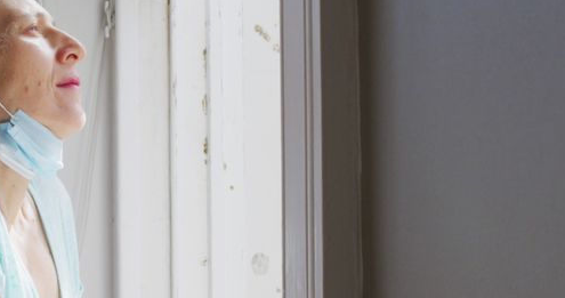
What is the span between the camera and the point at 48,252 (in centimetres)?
113

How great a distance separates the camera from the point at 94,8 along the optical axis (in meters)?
1.50

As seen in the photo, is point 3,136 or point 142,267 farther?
point 142,267

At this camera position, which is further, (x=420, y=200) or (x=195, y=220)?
(x=195, y=220)

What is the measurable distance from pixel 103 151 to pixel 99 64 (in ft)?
0.48

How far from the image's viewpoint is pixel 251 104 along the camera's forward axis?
1.46 metres

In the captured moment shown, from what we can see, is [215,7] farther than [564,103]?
Yes

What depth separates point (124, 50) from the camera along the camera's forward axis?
4.79 ft

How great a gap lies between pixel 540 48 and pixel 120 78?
3.28ft

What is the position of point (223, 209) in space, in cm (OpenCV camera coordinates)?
(-10, 10, 143)

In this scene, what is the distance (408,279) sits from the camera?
638 mm

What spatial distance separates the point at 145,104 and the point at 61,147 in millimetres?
414

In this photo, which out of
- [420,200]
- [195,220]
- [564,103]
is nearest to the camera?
[564,103]

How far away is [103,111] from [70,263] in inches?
14.5

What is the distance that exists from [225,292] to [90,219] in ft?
0.86

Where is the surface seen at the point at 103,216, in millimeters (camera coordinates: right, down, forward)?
(-305, 114, 1463)

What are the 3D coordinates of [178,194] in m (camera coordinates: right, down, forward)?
(-0.17, 0.08, 1.45)

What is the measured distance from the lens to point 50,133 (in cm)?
105

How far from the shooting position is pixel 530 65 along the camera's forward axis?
547mm

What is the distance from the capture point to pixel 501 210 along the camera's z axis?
561mm

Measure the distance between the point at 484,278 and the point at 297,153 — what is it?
196mm

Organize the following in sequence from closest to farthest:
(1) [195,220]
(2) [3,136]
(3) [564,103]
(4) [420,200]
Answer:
(3) [564,103]
(4) [420,200]
(2) [3,136]
(1) [195,220]

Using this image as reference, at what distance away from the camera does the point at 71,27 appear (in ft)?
4.86
